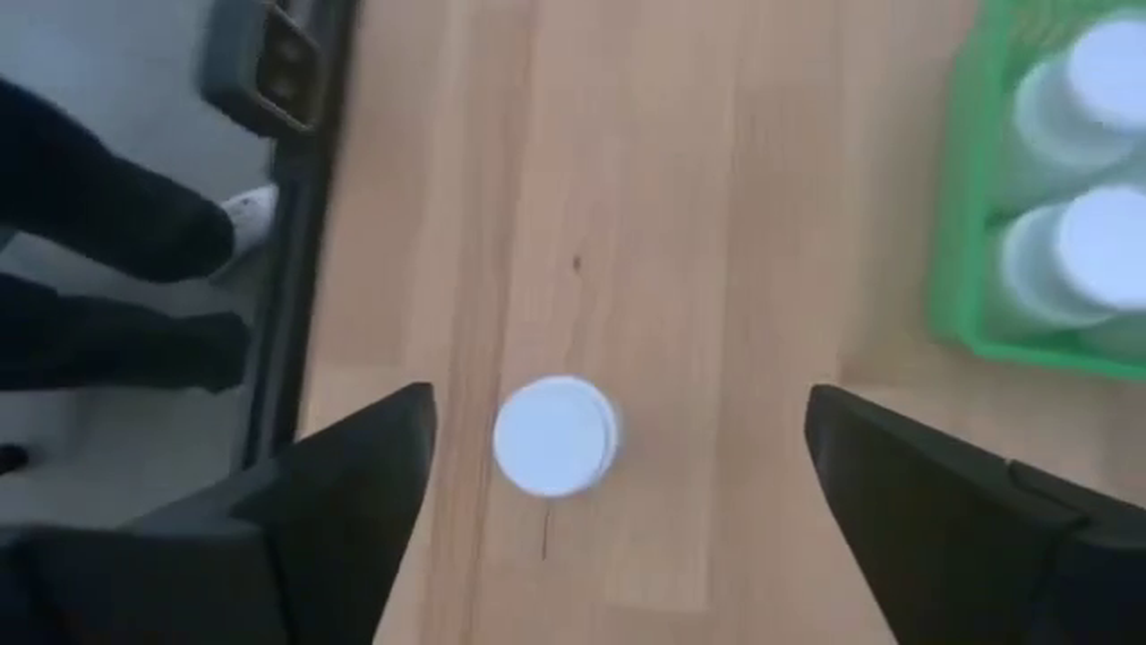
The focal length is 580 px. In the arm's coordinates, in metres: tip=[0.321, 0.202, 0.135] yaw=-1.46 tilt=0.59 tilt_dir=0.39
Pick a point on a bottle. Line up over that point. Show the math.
Bottle: pixel (1068, 251)
Going straight down, the gripper lands at: (659, 433)
Gap right in the image ≈ 0.124 m
Gap up in the image ≈ 0.052 m
Image right, in the arm's axes = (cos(yaw), sin(yaw)) = (cos(-1.46), sin(-1.46)) = (0.111, -0.994)
Image up, in the arm's axes = (-sin(yaw), cos(yaw)) = (0.994, 0.111)
Move = gap right × image right + gap up × image up = 0.124 × (0.111, -0.994) + 0.052 × (0.994, 0.111) = (0.065, -0.117) m
New position = tip + move = (0.321, 0.202) + (0.065, -0.117) = (0.386, 0.085) m
Distance to move = √(0.065² + (-0.117)²) = 0.134 m
Lined up already (within 0.02 m)? 0.134 ≥ 0.02, so no
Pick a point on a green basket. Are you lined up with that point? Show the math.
Green basket: pixel (1025, 27)
Going straight down, the gripper lands at: (659, 433)
Gap right in the image ≈ 0.153 m
Gap up in the image ≈ 0.162 m
Image right, in the arm's axes = (cos(yaw), sin(yaw)) = (cos(-1.46), sin(-1.46)) = (0.111, -0.994)
Image up, in the arm's axes = (-sin(yaw), cos(yaw)) = (0.994, 0.111)
Move = gap right × image right + gap up × image up = 0.153 × (0.111, -0.994) + 0.162 × (0.994, 0.111) = (0.178, -0.134) m
New position = tip + move = (0.321, 0.202) + (0.178, -0.134) = (0.499, 0.068) m
Distance to move = √(0.178² + (-0.134)²) = 0.223 m
Lined up (within 0.02 m)? 0.223 ≥ 0.02, so no
